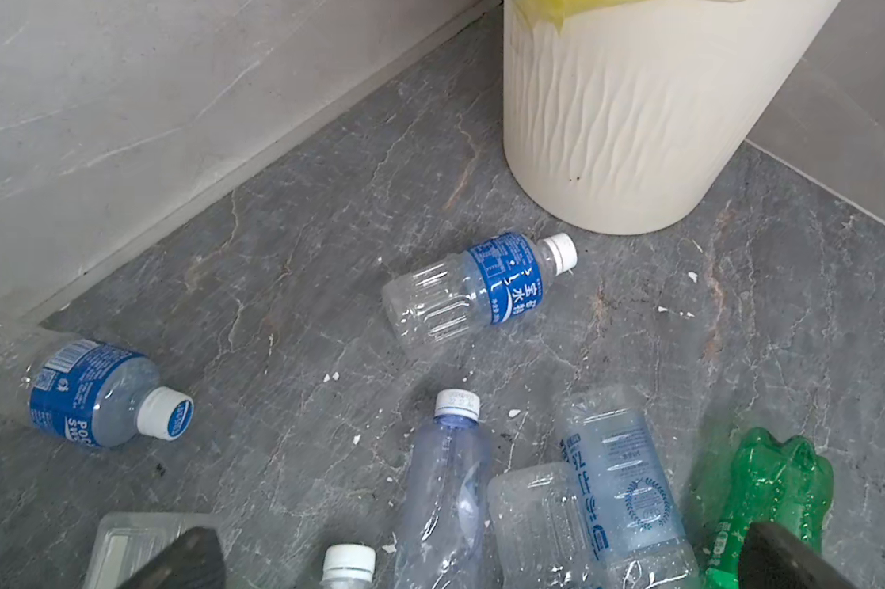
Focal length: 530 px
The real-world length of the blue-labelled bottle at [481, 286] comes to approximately 16.1cm.
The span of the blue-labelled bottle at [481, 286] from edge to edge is 5.9cm.
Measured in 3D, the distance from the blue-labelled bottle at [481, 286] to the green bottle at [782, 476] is 23.5cm.
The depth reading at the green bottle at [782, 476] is 34.6cm.
